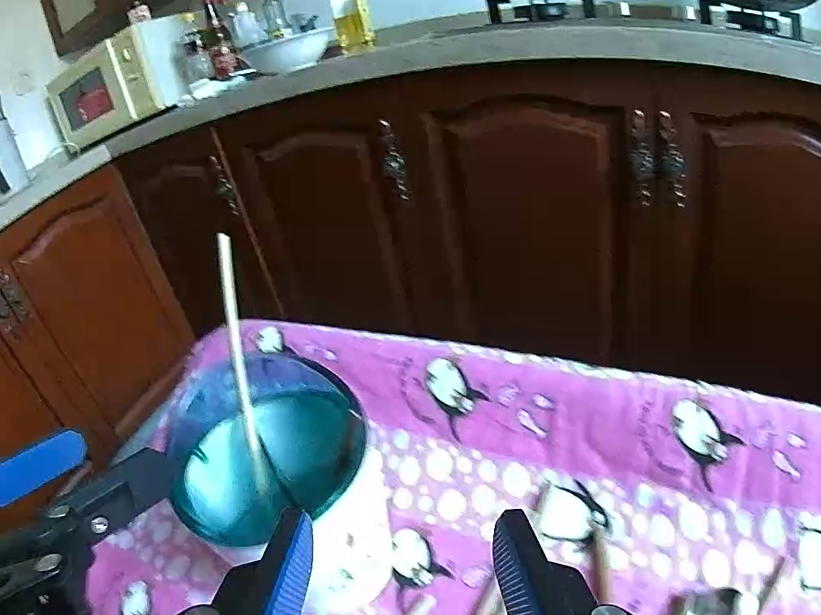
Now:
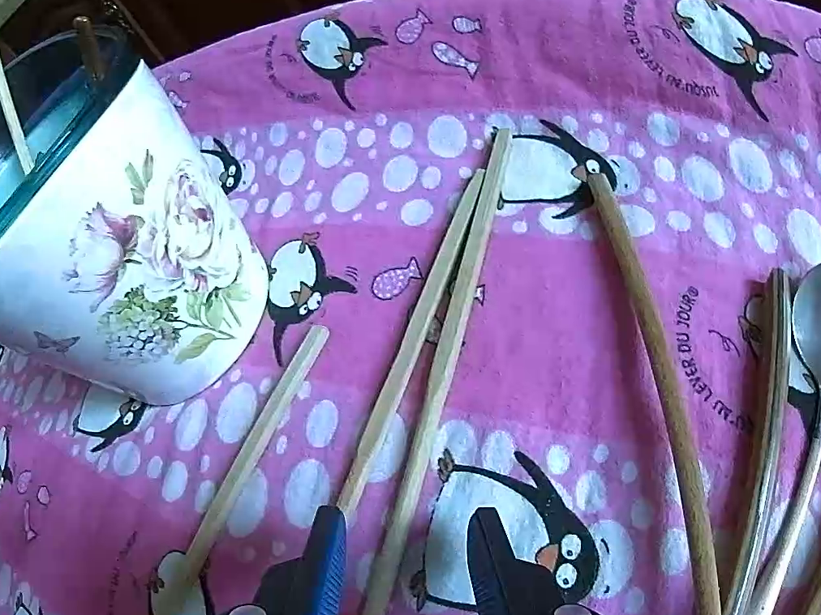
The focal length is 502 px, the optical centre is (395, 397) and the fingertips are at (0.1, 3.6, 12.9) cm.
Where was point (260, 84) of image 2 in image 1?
[392, 394]
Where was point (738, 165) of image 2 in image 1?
[685, 522]
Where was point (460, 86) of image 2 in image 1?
[531, 445]
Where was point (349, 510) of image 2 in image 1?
out of view
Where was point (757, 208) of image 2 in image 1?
[688, 551]
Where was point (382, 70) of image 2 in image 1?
[483, 419]
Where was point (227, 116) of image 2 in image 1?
[363, 407]
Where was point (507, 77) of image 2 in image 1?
[561, 446]
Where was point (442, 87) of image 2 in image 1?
[519, 442]
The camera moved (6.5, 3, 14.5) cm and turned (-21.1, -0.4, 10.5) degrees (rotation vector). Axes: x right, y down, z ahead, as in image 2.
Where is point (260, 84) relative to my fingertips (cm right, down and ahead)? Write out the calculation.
In image 1: (392, 394)
Lens distortion: too large to triangulate
Estimated depth ≈ 24.0 cm
Right of the camera ≈ -7.8 cm
Down from the camera ≈ -18.1 cm
Offset = (right, down, depth) - fingertips = (-7.8, -18.1, 24.0) - (0.1, 3.6, 12.9) = (-7.9, -21.7, 11.1) cm
Would the fingertips close on that exact spot? no
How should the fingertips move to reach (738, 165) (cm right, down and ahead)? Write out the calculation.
In image 1: (685, 522)
Lens distortion: too large to triangulate
Estimated depth ≈ 14.6 cm
Right of the camera ≈ 13.4 cm
Down from the camera ≈ -9.1 cm
Offset = (right, down, depth) - fingertips = (13.4, -9.1, 14.6) - (0.1, 3.6, 12.9) = (13.3, -12.7, 1.7) cm
Would the fingertips close on that exact spot? no
